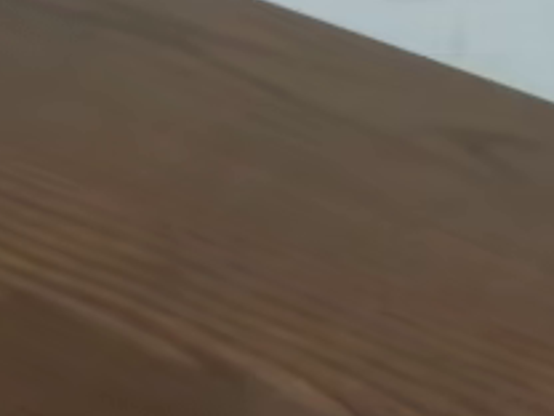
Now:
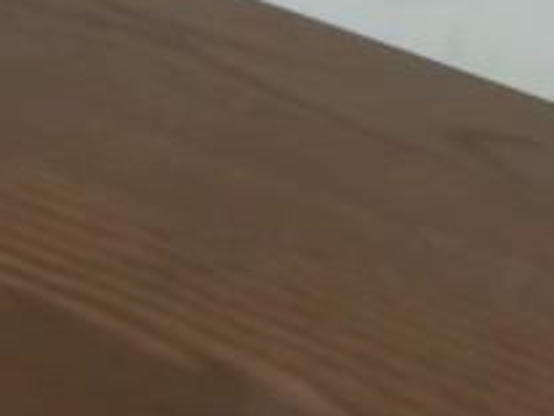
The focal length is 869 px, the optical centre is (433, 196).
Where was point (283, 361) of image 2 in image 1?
[284, 361]
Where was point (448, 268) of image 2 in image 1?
[450, 268]
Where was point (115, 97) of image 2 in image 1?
[117, 96]
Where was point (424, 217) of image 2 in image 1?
[426, 217]
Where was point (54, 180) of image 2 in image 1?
[55, 178]
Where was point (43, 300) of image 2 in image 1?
[44, 298]
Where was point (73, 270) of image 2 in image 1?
[74, 269]
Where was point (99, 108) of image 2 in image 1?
[101, 106]
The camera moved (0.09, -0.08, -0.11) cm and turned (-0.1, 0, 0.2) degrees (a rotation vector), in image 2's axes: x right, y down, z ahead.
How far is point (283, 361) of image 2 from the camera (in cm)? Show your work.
Same point in image 1: (284, 361)
Lens distortion: small
With the camera's turn undone = (284, 361) rotated by (0.1, 0, -0.2) degrees = (285, 360)
Parallax in x = 285 - 283 = 2 px, too small to triangulate
Depth by eye ~ 33.6 cm
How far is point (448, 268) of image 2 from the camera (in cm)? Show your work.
Same point in image 1: (450, 268)
Lens distortion: small
With the camera's turn undone = (450, 268) rotated by (0.1, 0, -0.2) degrees = (450, 266)
Parallax in x = 450 - 448 = 2 px, too small to triangulate
Depth by eye ~ 41.7 cm
